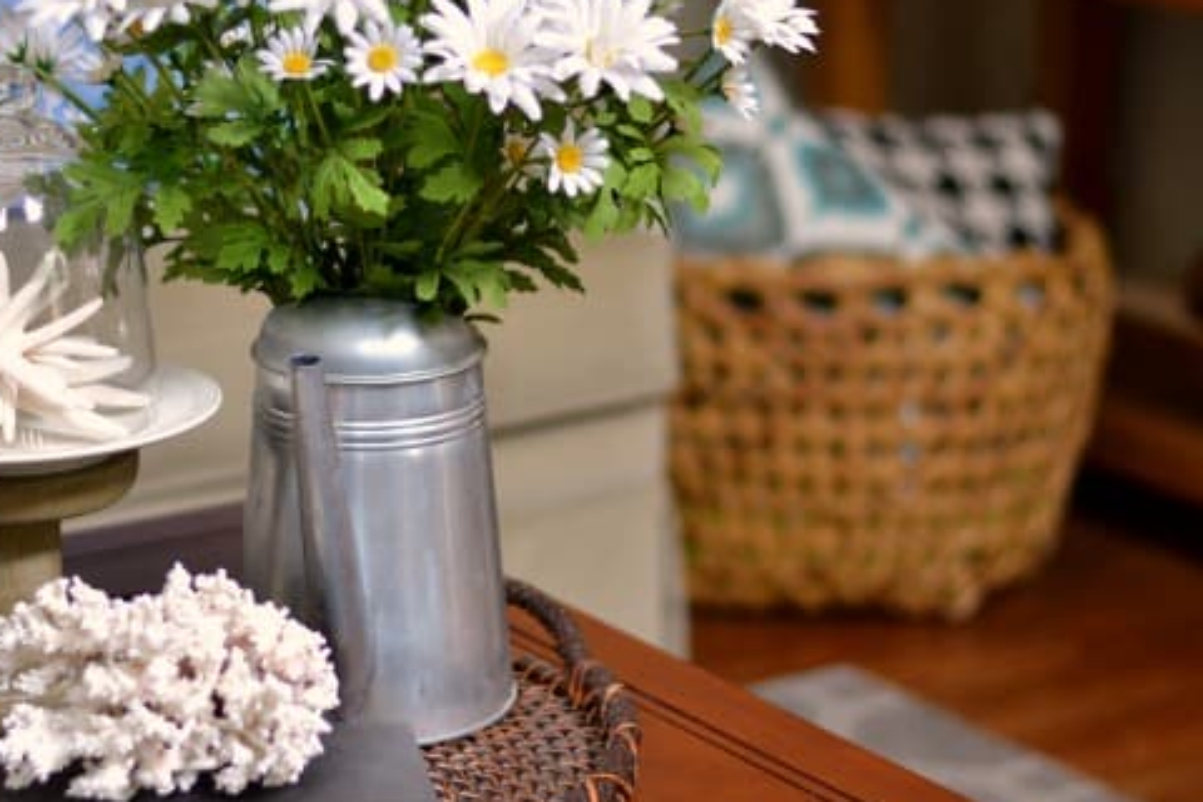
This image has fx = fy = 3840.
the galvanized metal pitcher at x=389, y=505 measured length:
0.24 meters
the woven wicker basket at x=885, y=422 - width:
0.43 meters
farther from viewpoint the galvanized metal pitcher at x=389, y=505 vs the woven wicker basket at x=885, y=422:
the woven wicker basket
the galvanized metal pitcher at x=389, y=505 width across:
0.13 meters
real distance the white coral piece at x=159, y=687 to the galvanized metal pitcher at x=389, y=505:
0.19 meters
